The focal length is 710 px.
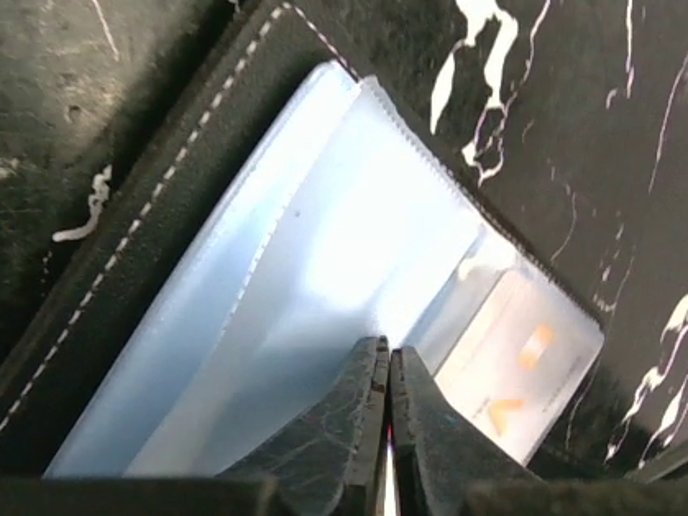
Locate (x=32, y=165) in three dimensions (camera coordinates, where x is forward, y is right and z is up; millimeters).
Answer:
(97, -41, 12)

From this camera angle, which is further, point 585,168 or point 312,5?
point 585,168

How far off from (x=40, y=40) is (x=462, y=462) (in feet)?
0.240

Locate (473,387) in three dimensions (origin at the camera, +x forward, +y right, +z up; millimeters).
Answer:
(164, 31, -30)

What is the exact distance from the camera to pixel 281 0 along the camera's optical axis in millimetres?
101

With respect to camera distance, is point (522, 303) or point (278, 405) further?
point (522, 303)

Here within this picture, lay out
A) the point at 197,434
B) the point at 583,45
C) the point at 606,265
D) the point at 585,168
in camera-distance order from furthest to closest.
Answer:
the point at 606,265, the point at 585,168, the point at 583,45, the point at 197,434

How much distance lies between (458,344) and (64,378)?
84 mm

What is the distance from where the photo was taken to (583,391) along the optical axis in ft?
0.754

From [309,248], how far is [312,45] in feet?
0.110

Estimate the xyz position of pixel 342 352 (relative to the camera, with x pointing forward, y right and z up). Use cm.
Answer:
(13.5, 0.0, -1.8)

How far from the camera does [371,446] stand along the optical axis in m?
0.093

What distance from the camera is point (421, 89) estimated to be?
0.437ft

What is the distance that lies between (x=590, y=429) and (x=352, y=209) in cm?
16.5

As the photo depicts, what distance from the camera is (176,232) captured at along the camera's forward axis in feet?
0.340

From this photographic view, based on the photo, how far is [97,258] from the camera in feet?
0.322

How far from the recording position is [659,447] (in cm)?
30.3

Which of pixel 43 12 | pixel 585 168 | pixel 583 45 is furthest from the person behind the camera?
pixel 585 168

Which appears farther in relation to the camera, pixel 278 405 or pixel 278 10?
pixel 278 405

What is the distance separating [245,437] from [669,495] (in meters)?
0.102

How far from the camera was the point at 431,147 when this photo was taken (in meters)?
0.134

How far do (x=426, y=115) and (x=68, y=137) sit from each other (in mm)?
66

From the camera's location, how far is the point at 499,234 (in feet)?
0.499
